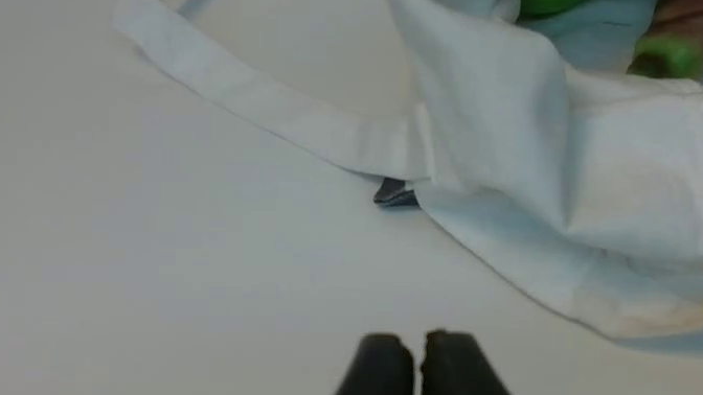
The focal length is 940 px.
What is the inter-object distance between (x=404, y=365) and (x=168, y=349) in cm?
20.4

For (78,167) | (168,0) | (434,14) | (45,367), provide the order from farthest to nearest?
(168,0) > (78,167) > (45,367) > (434,14)

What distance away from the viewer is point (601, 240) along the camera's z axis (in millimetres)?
258

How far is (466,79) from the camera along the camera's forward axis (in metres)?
0.248

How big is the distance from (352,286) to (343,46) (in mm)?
133

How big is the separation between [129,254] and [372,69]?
12.5 cm

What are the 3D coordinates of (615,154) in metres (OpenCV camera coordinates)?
(0.075, -0.012, 0.265)

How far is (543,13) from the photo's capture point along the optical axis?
36.6 cm

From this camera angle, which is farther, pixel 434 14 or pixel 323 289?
pixel 323 289

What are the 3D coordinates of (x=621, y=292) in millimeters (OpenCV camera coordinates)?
(81, 28, 279)

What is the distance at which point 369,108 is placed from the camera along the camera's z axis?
0.369 meters

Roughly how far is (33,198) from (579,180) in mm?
204

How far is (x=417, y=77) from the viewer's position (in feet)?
0.865

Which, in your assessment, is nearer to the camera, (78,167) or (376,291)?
(376,291)

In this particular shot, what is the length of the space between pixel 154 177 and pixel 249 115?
0.045 meters

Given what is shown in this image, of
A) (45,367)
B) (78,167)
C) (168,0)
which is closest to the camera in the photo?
(45,367)

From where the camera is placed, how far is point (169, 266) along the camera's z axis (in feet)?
1.056

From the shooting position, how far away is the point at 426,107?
26.5 cm

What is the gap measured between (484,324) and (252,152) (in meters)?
0.120

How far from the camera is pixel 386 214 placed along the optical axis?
32.7cm

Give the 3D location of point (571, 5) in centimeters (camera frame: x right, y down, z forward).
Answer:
(8.5, -7.5, 36.1)

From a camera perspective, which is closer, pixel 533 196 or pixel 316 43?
pixel 533 196

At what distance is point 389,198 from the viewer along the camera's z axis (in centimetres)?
32.6
